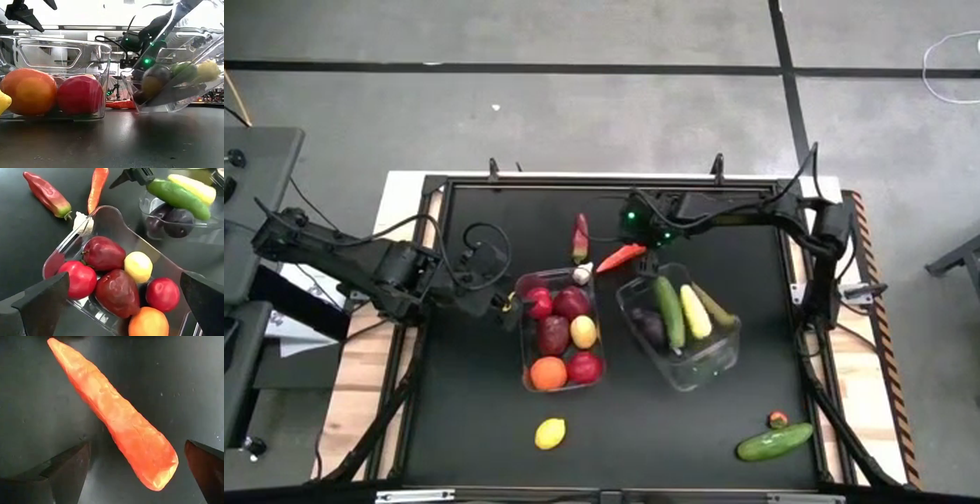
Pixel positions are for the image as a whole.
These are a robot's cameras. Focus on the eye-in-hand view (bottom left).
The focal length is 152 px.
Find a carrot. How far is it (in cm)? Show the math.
Location: (114, 420)
Edge pixels: (77, 351), (168, 481)
Apparent size = √((168 − 77)² + (481 − 351)²) = 159 px
Actual size ≈ 12.4 cm
Depth = focal length × actual size ÷ apparent size = 152 × 12.4 ÷ 159 = 11.9 cm
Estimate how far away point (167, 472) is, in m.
0.114
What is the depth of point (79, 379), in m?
0.116
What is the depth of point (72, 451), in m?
0.085
